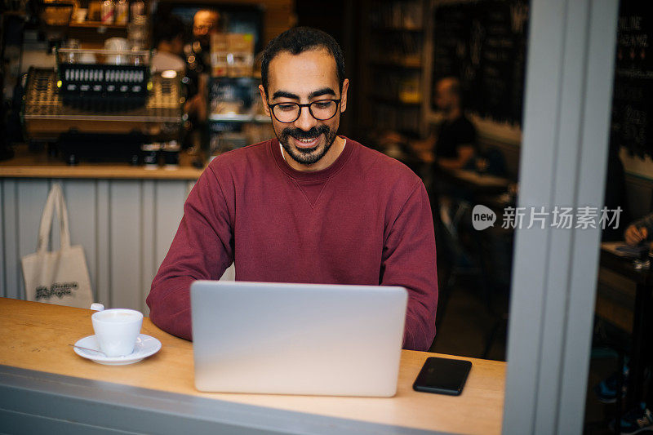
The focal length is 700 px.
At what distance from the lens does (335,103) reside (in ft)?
5.91

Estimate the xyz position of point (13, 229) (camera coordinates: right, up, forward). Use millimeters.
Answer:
(-1648, -64, 3670)

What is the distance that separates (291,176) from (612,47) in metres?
1.12

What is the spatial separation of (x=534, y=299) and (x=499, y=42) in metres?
5.57

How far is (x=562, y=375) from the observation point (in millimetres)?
1048

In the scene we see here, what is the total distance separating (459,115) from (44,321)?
503 centimetres

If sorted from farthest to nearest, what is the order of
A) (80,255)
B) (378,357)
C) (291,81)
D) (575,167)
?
(80,255) > (291,81) > (378,357) > (575,167)

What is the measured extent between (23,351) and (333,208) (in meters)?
0.85

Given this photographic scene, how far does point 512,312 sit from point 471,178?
4.41 meters

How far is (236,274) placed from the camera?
6.55ft

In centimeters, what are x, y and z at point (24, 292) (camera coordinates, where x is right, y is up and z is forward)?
(-156, -39, 361)

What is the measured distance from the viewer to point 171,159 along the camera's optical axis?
3.75 m

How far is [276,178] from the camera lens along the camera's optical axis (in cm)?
196

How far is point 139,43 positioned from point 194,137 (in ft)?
5.73

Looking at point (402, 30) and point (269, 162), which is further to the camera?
point (402, 30)

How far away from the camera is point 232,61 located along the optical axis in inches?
160

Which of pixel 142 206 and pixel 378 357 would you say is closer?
pixel 378 357

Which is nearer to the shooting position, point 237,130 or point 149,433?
point 149,433

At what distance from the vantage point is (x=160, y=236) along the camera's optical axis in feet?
12.3

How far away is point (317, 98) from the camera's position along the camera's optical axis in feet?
5.82

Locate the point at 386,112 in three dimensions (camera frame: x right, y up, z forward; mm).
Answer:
(806, 1415, 9367)

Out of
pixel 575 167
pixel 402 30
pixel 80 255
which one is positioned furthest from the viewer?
pixel 402 30

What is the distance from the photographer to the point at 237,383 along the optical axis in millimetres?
1295
